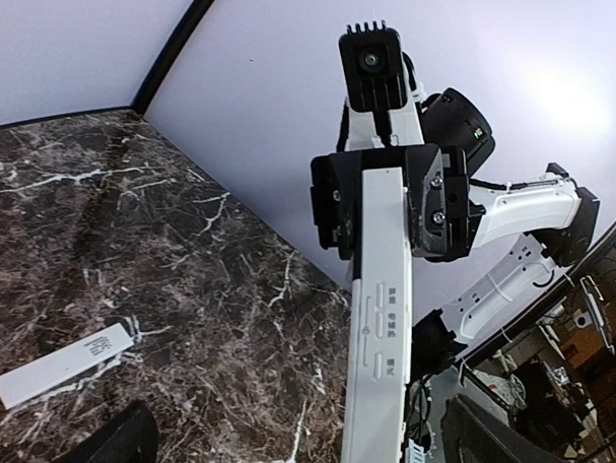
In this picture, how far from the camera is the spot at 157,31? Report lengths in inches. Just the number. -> 23
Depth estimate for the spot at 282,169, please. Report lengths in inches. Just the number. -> 28
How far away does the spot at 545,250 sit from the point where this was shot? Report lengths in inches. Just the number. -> 17
